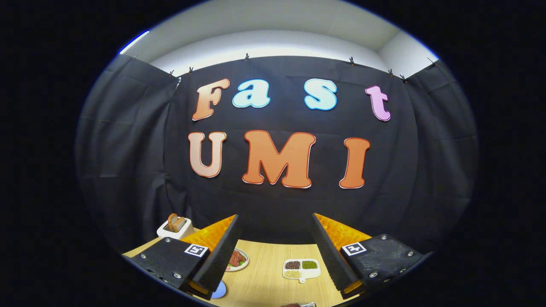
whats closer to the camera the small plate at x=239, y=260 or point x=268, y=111 small plate at x=239, y=260
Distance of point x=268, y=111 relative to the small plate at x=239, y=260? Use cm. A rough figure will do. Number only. 82
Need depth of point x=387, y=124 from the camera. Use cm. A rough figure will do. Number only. 59
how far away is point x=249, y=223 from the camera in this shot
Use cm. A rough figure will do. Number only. 70
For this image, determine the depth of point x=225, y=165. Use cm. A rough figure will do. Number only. 71
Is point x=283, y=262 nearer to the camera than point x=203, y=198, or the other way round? point x=283, y=262
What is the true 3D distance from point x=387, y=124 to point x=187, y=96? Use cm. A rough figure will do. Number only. 133
